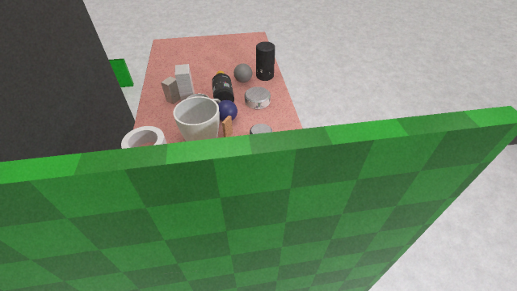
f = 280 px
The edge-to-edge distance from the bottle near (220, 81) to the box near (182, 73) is 2.4 inches.
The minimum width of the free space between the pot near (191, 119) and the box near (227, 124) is 0.3 inches.
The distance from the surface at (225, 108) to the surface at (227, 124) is 2.4 inches.
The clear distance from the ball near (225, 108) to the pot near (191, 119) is 0.7 inches.
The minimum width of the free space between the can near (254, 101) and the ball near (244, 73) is 2.3 inches.
